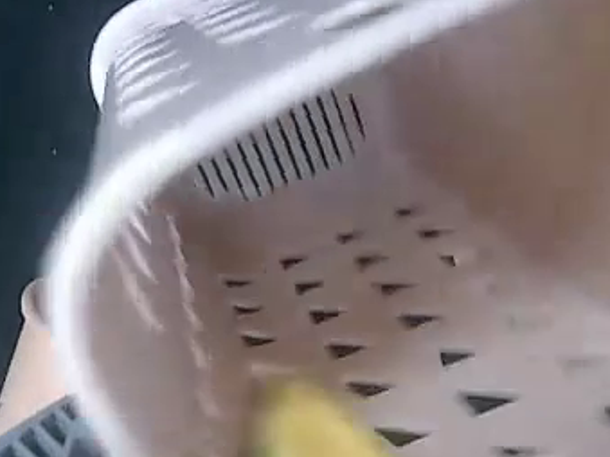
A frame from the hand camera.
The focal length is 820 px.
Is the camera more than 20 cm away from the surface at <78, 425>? No
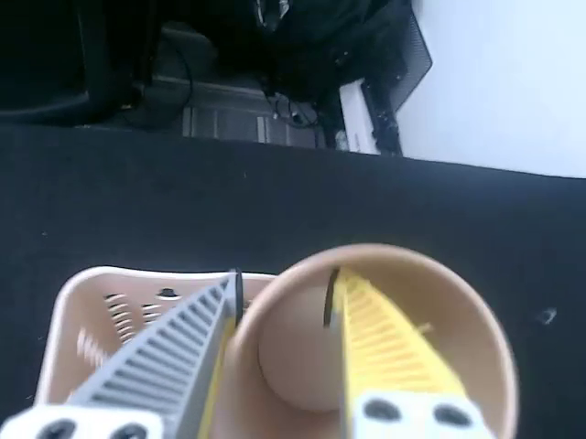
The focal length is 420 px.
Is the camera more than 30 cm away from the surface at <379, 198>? Yes
